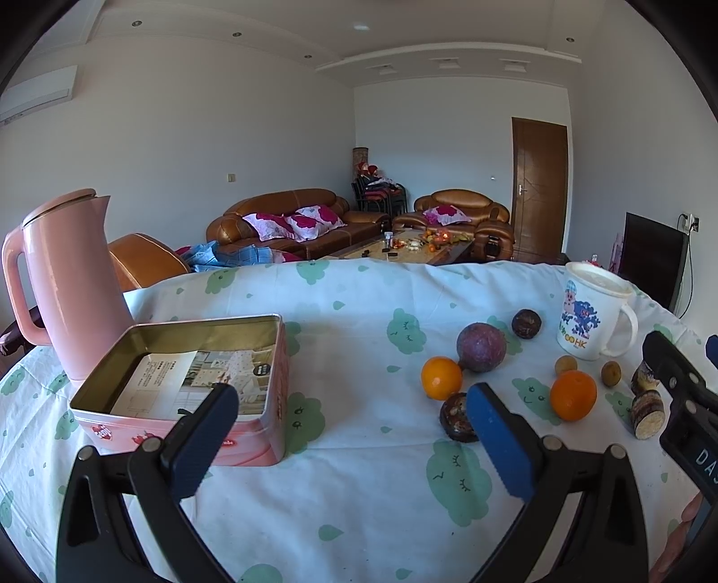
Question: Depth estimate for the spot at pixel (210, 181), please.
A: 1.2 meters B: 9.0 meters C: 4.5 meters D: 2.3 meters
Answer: D

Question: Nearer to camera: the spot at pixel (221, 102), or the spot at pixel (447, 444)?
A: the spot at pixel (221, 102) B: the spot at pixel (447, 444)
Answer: B

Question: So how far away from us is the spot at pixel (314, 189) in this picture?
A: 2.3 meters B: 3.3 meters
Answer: B

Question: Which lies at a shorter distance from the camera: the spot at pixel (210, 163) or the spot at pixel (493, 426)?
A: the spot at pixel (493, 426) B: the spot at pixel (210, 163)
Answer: A

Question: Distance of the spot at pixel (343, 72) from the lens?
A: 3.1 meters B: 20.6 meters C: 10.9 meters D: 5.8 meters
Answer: A

